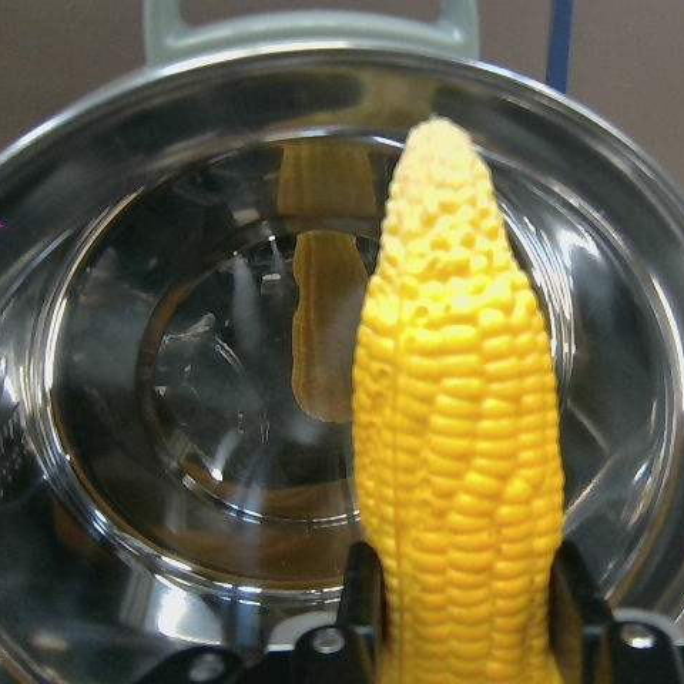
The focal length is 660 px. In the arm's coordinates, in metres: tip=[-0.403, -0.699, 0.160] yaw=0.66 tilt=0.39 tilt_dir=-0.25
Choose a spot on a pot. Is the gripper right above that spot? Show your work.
Pot: pixel (154, 505)
Going straight down, the gripper lands at: (461, 581)
Error right in the picture ≈ -0.089 m
Error up in the picture ≈ -0.048 m, after correcting for the viewing angle (in raw pixels, the point is above the landing spot)
Picture right, in the arm's axes = (cos(yaw), sin(yaw)) = (cos(0.66), sin(0.66)) = (0.790, 0.613)
Picture up, in the arm's axes = (-sin(yaw), cos(yaw)) = (-0.613, 0.790)
Move = error right × picture right + error up × picture up = -0.089 × (0.790, 0.613) + (-0.048) × (-0.613, 0.790) = (-0.041, -0.092) m
New position = tip + move = (-0.403, -0.699) + (-0.041, -0.092) = (-0.444, -0.791) m
Distance to move = √((-0.041)² + (-0.092)²) = 0.101 m
Lined up (within 0.02 m)? 0.101 ≥ 0.02, so no
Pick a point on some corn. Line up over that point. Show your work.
Corn: pixel (460, 490)
Going straight down, the gripper lands at: (461, 581)
Error right in the picture ≈ -0.006 m
Error up in the picture ≈ 0.038 m
Picture right, in the arm's axes = (cos(yaw), sin(yaw)) = (cos(0.66), sin(0.66)) = (0.790, 0.613)
Picture up, in the arm's axes = (-sin(yaw), cos(yaw)) = (-0.613, 0.790)
Move = error right × picture right + error up × picture up = -0.006 × (0.790, 0.613) + 0.038 × (-0.613, 0.790) = (-0.028, 0.026) m
New position = tip + move = (-0.403, -0.699) + (-0.028, 0.026) = (-0.431, -0.673) m
Distance to move = √((-0.028)² + 0.026²) = 0.038 m
Lined up to begin with (within 0.02 m)? 0.038 ≥ 0.02, so no
